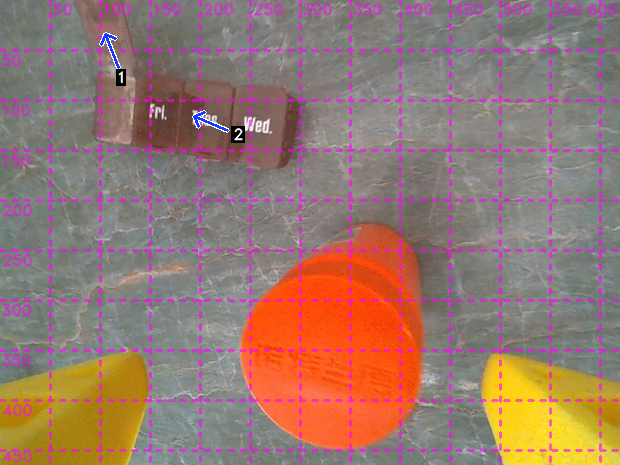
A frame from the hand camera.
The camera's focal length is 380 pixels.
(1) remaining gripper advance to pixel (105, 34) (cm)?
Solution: 15.0 cm
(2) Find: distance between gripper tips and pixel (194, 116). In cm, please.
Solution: 15.1 cm
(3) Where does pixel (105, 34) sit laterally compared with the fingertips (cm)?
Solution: left by 10.9 cm
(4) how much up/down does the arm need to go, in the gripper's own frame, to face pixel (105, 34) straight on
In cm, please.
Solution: up by 7.8 cm
